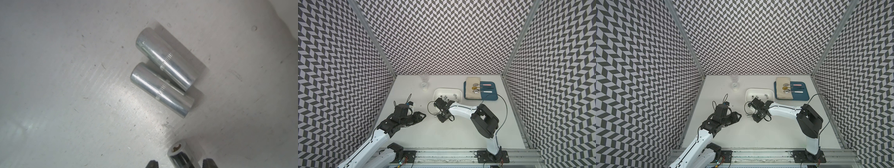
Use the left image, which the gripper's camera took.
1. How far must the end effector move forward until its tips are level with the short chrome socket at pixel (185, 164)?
0.006 m.
